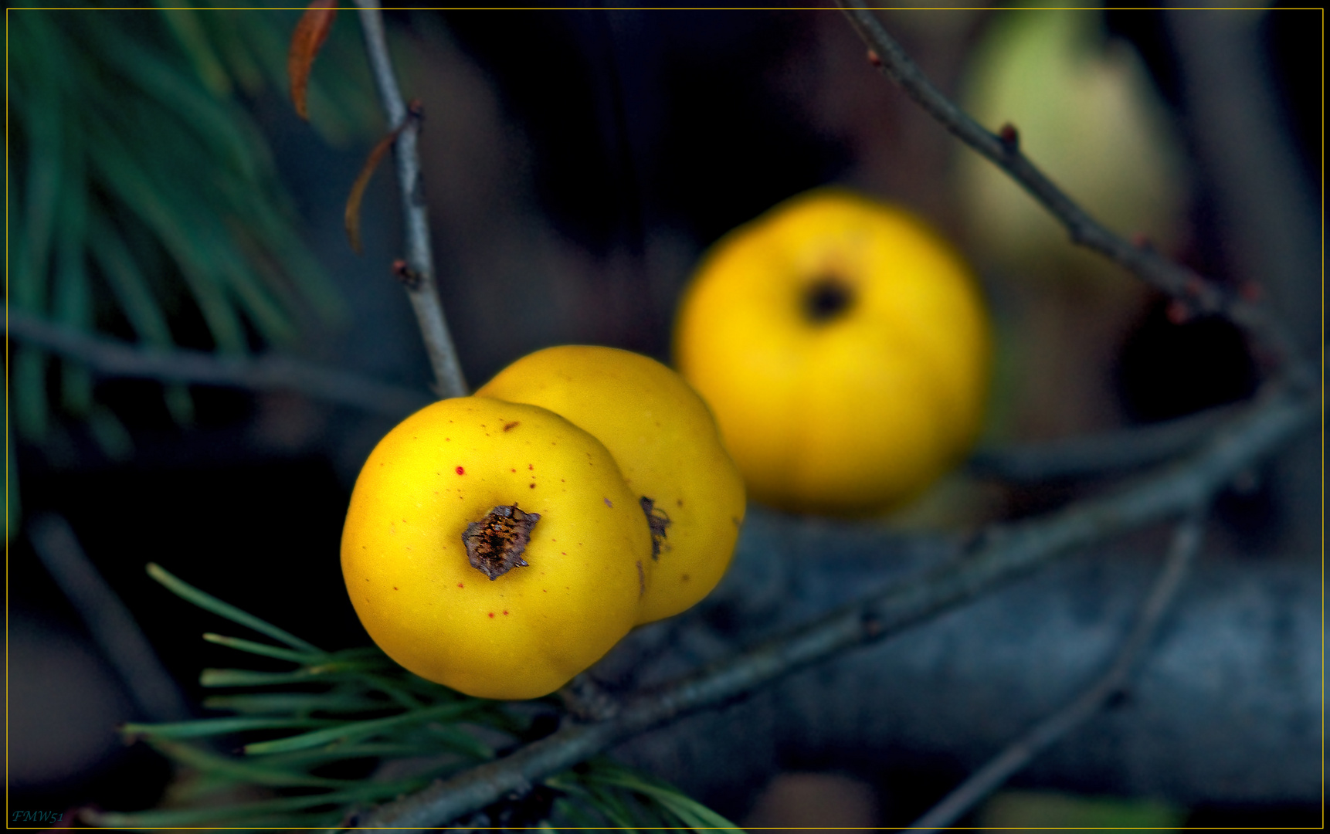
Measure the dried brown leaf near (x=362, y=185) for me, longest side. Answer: It comes to about 18 millimeters.
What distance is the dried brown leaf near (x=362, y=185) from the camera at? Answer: Depth: 140 millimeters.
